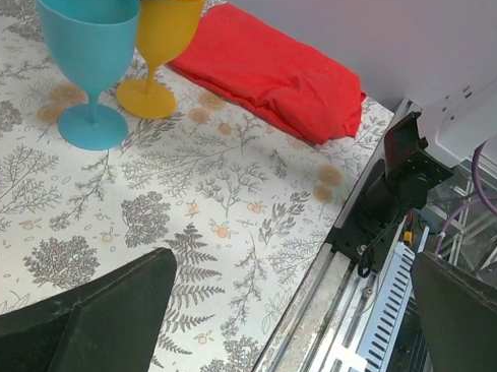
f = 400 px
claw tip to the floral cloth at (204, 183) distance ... 0.361m
